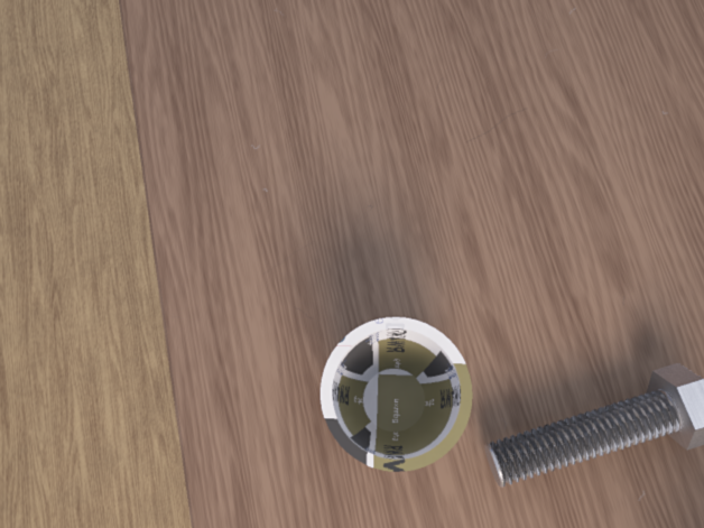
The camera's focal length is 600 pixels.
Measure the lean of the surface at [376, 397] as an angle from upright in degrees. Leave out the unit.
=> 90
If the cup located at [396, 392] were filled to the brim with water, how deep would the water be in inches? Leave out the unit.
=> 2.2
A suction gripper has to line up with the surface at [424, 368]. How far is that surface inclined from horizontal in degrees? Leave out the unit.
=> 72
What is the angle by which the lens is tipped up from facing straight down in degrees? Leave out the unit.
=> 16
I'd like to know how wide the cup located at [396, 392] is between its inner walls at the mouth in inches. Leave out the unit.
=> 2.0
